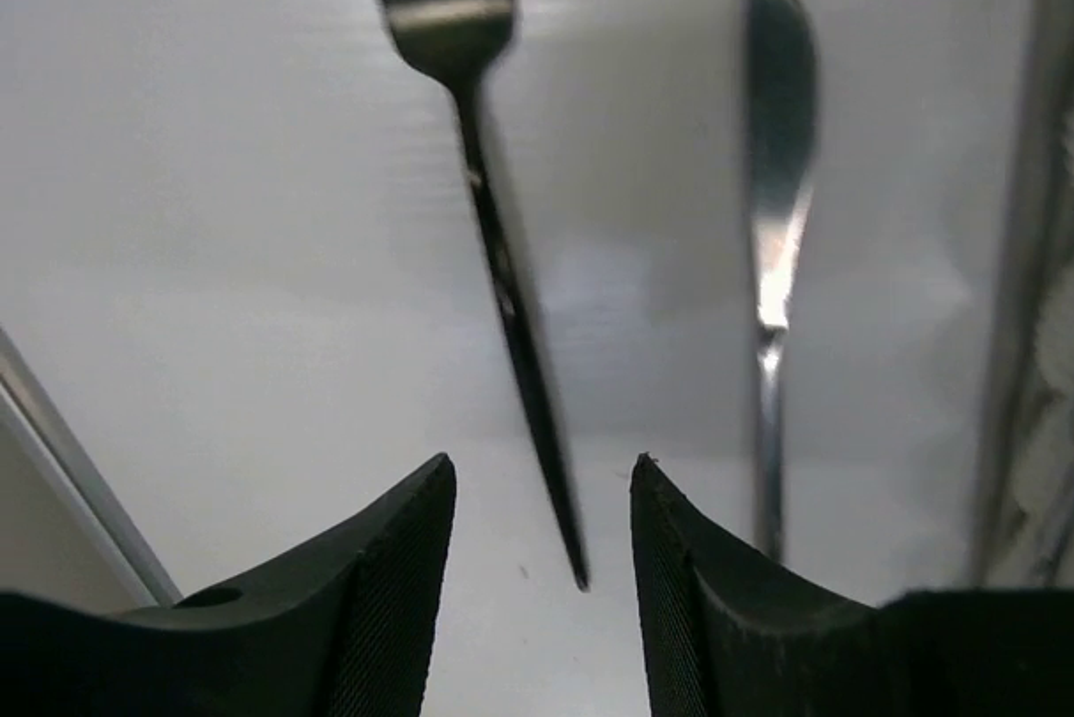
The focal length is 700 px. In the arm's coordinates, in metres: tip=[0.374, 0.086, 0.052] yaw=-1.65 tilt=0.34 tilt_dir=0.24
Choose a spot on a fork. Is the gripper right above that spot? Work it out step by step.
Fork: pixel (450, 4)
Where the gripper would land: (561, 370)
Error right in the image ≈ -0.021 m
Error up in the image ≈ 0.086 m
Image right, in the arm's axes = (cos(yaw), sin(yaw)) = (cos(-1.65), sin(-1.65)) = (-0.079, -0.997)
Image up, in the arm's axes = (-sin(yaw), cos(yaw)) = (0.997, -0.079)
Move = error right × image right + error up × image up = -0.021 × (-0.079, -0.997) + 0.086 × (0.997, -0.079) = (0.087, 0.014) m
New position = tip + move = (0.374, 0.086) + (0.087, 0.014) = (0.461, 0.100) m
Length of the move = √(0.087² + 0.014²) = 0.088 m
Lined up (within 0.02 m)? 0.088 ≥ 0.02, so no
